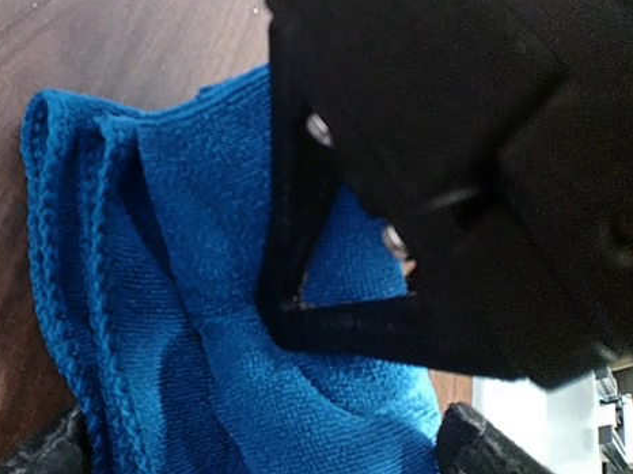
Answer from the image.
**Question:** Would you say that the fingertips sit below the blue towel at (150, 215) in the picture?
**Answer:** Yes

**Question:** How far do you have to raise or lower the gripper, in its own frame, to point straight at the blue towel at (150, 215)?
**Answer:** 4.0 centimetres up

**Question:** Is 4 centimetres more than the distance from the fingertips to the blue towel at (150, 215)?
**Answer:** No

